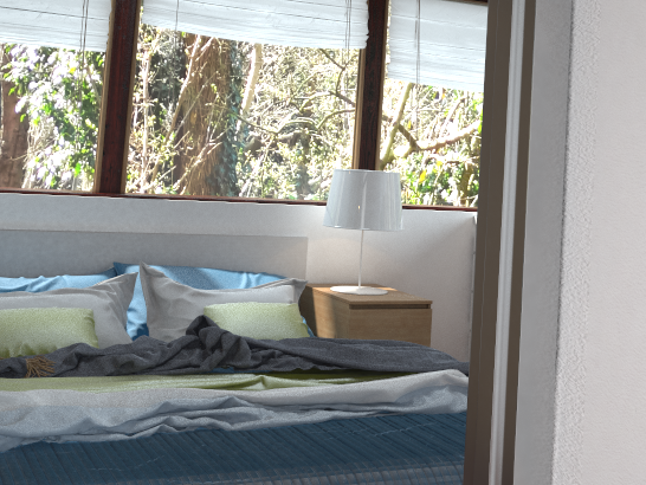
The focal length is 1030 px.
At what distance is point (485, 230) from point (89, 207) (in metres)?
3.97

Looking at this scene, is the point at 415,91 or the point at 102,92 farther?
the point at 415,91

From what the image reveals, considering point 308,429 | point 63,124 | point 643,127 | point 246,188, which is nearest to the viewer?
point 643,127

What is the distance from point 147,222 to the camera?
5024mm

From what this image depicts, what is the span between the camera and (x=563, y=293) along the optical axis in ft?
3.60

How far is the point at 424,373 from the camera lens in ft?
12.6

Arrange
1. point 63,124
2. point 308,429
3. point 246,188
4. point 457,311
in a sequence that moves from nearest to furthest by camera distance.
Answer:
point 308,429 → point 63,124 → point 246,188 → point 457,311

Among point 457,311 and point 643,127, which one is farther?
point 457,311

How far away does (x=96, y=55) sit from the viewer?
4977 millimetres

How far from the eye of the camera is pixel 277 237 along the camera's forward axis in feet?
17.2

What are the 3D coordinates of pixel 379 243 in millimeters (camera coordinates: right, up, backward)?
(298, 2, -5527)

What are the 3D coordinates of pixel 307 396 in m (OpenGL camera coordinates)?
(-0.05, -0.49, -3.50)

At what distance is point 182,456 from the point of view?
120 inches

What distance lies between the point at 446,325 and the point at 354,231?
2.52 feet

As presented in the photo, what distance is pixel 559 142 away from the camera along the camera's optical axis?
1082 mm

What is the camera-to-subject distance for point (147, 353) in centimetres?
377

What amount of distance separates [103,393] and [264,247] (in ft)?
6.36

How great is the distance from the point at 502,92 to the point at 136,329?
373 centimetres

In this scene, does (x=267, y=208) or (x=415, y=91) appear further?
(x=415, y=91)

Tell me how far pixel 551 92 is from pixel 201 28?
13.9ft

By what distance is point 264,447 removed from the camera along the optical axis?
317 cm

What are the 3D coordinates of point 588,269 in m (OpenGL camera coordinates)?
(0.27, -0.03, -1.06)

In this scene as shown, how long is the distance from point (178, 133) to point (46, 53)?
74cm
